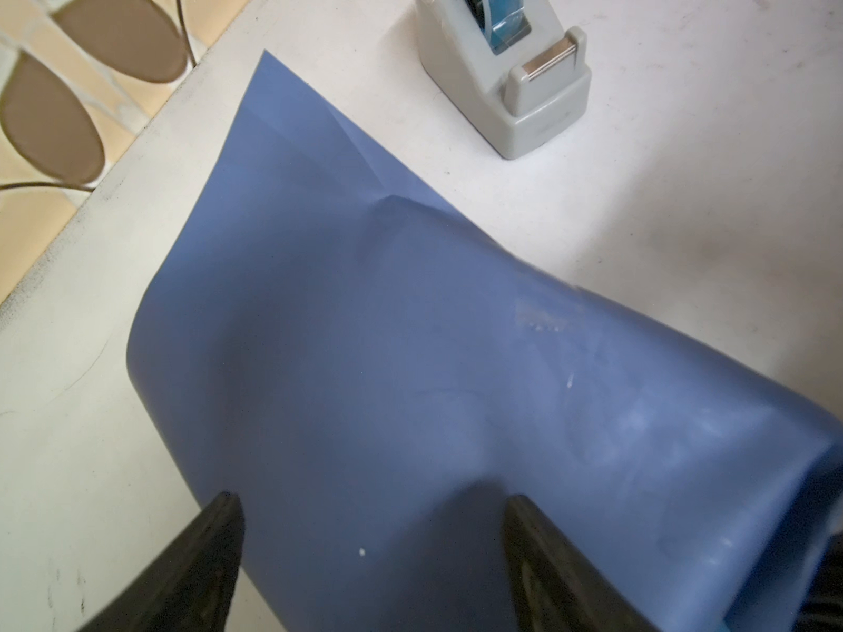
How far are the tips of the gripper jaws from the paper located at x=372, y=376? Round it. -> Approximately 4 centimeters.
